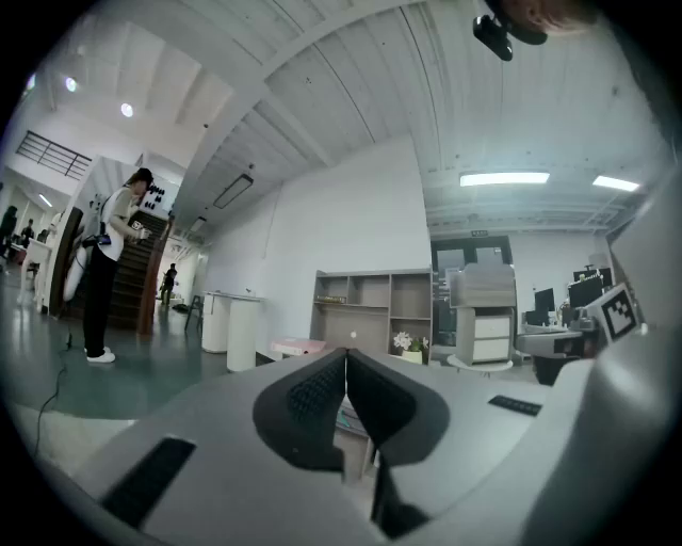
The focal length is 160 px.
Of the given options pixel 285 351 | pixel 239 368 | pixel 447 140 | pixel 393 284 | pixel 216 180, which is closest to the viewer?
pixel 285 351

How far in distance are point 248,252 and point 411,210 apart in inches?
91.35

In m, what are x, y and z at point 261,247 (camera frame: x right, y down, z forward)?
(-1.158, -0.355, 2.123)

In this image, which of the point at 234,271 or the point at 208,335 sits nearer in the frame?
the point at 208,335

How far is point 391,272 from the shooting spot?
101.1 cm

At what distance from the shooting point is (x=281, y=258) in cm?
182.3

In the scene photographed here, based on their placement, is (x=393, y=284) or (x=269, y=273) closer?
(x=393, y=284)

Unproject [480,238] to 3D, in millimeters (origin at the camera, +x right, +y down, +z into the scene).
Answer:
(2873, -728, 2743)

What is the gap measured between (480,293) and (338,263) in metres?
1.112

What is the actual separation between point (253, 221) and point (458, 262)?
424.0cm

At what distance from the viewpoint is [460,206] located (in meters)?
2.256

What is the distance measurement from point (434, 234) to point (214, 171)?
434.7 centimetres

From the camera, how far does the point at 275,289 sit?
175.9cm

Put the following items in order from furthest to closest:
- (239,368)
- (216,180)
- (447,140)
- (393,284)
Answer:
(216,180), (447,140), (239,368), (393,284)

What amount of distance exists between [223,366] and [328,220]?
1.839 m

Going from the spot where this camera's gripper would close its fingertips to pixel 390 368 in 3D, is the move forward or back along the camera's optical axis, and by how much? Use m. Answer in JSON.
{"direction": "back", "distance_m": 0.030}

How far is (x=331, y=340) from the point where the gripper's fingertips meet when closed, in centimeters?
124.5

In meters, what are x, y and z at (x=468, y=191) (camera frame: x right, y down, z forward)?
(1.944, -1.270, 1.971)

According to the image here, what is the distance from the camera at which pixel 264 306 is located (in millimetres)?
1793

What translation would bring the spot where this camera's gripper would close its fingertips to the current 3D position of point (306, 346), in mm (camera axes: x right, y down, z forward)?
(-228, 383, 787)

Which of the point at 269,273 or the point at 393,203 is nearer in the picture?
the point at 393,203

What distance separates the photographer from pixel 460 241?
10.310 ft

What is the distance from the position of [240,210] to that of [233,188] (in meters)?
1.252

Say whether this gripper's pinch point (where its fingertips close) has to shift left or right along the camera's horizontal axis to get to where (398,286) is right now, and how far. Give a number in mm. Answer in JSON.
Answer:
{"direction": "right", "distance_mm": 378}

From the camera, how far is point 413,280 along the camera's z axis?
105.0cm

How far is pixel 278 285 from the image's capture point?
1.744 m

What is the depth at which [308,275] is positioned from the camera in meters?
1.546
